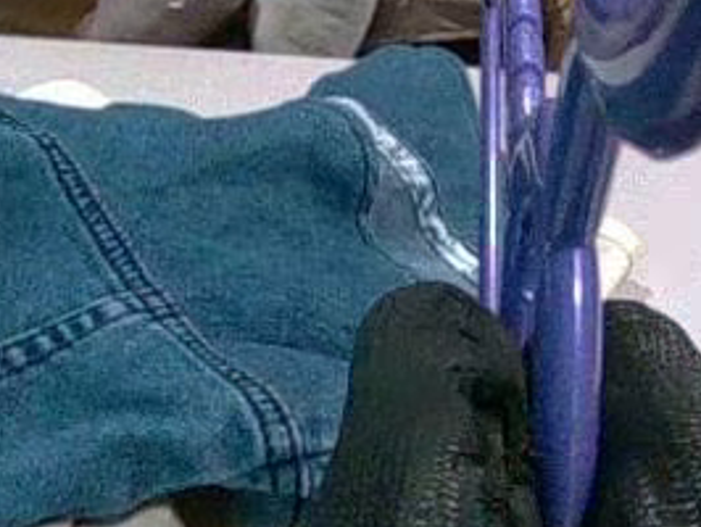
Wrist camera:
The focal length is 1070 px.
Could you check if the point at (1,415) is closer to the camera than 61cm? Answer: yes
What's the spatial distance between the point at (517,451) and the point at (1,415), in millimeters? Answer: 207mm
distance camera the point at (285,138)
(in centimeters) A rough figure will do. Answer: 38cm
